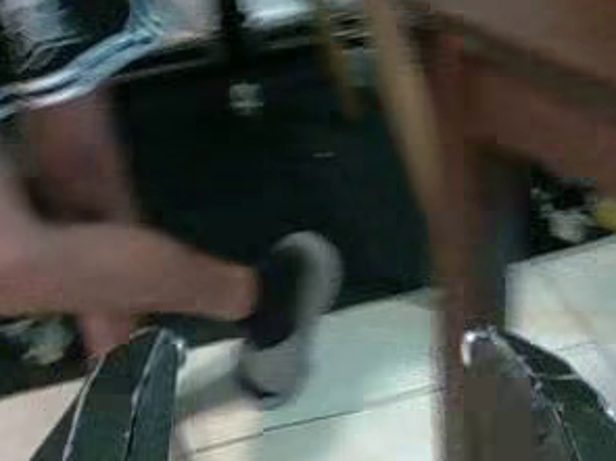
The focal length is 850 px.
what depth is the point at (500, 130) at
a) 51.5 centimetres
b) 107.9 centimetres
a) 51.5 centimetres
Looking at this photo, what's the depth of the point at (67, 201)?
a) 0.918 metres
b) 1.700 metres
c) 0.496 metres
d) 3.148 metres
a) 0.918 metres
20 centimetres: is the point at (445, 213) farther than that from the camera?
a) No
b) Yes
b) Yes
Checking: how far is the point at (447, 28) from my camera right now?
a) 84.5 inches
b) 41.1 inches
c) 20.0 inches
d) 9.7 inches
c) 20.0 inches
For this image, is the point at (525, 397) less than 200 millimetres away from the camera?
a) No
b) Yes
b) Yes
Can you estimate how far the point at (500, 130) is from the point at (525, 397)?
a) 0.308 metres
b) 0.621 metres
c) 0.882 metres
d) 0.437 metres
d) 0.437 metres
